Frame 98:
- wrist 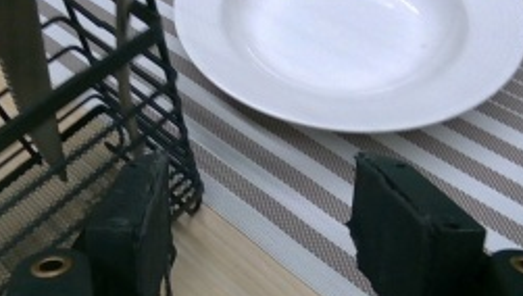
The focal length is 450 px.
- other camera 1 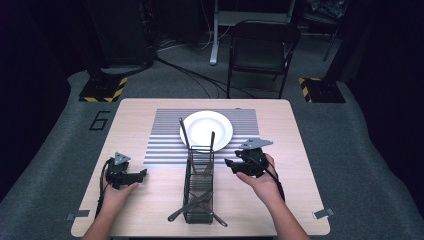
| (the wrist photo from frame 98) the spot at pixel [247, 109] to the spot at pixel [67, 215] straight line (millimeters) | 121 |
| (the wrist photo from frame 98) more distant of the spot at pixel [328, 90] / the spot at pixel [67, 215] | spot at pixel [328, 90] |
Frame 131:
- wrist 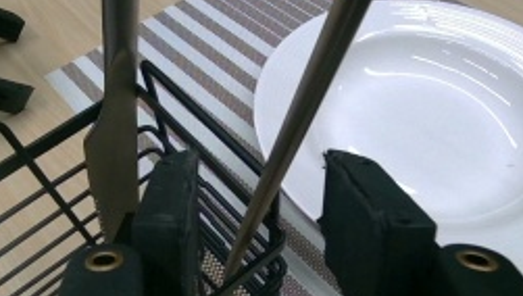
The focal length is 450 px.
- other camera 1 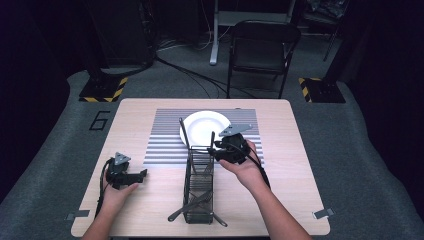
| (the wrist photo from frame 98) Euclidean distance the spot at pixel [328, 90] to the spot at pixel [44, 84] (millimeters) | 158 |
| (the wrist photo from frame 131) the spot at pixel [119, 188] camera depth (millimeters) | 172 |
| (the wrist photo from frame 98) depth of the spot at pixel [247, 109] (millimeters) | 279 |
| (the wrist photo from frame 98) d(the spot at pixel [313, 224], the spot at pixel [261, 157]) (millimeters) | 49 |
